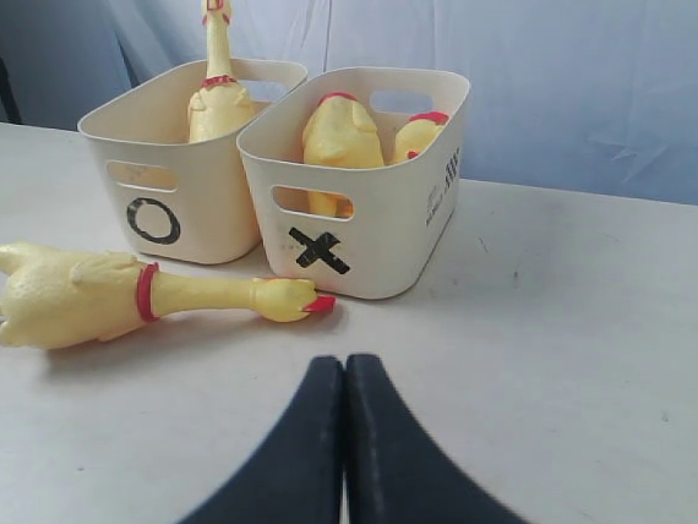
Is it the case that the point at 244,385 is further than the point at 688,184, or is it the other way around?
the point at 688,184

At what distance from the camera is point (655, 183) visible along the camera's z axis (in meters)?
0.777

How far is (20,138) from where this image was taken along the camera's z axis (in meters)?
0.955

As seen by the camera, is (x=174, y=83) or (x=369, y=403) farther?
(x=174, y=83)

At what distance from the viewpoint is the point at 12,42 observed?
3.777ft

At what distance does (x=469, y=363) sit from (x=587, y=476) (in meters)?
0.121

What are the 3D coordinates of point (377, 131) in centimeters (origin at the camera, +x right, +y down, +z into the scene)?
(3.1, -14.0, 64.1)

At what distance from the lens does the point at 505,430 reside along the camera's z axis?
17.28 inches

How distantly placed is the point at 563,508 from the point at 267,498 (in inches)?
14.56

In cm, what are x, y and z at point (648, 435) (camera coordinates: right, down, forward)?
(20.7, 11.9, 42.8)

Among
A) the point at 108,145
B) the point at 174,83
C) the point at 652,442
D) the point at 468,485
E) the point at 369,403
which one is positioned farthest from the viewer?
the point at 174,83

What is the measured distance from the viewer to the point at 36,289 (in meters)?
0.494

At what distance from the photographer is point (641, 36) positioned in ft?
2.237

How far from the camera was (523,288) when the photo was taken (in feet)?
1.861

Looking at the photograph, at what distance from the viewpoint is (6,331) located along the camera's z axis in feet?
1.627

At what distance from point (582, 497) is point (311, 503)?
0.377 metres

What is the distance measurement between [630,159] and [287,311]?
0.511m

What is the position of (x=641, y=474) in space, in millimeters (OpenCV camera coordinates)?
(190, 138, 404)

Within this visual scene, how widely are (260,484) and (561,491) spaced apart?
0.375m

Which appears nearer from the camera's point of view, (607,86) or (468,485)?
(468,485)

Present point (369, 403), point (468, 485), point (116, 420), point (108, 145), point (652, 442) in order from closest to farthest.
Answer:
point (468, 485) → point (369, 403) → point (652, 442) → point (116, 420) → point (108, 145)

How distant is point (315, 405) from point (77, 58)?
48.02 inches

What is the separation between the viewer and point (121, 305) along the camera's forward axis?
1.669 ft
